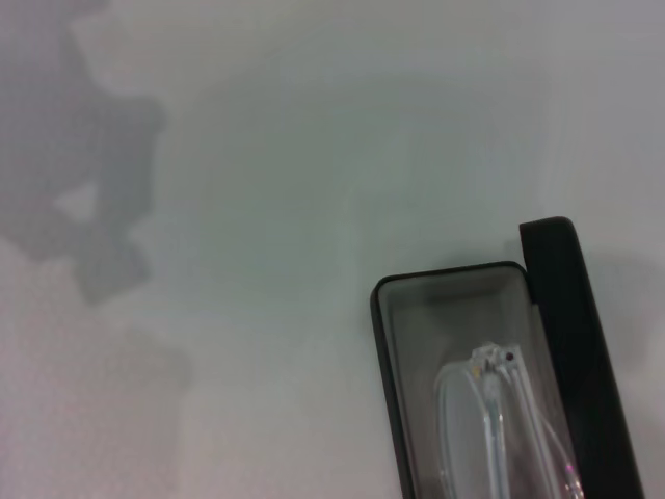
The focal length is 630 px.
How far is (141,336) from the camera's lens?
244 millimetres

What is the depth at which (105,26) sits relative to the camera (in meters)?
0.284

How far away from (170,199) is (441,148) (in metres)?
0.122

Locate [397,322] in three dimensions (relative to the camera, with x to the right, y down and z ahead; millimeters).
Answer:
(22, 28, 243)

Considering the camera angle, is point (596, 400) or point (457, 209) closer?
point (596, 400)

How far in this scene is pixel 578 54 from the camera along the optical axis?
31.4 centimetres

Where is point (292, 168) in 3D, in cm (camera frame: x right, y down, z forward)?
(-2.0, -3.6, 27.3)

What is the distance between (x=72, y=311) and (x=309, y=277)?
3.63 inches

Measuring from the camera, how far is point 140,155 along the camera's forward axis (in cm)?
26.6

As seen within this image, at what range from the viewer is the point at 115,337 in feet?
0.797

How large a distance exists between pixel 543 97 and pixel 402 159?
0.080 metres

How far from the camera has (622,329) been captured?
27.5cm

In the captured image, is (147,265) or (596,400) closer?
(596,400)

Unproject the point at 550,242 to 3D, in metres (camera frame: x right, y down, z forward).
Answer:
(0.067, -0.003, 0.202)

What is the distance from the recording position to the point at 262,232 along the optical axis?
0.861 feet

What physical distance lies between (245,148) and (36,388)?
125mm

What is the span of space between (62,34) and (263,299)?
0.489 feet

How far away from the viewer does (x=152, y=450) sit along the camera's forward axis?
234mm

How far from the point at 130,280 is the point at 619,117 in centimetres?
23.7

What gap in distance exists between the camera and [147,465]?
23.3 cm
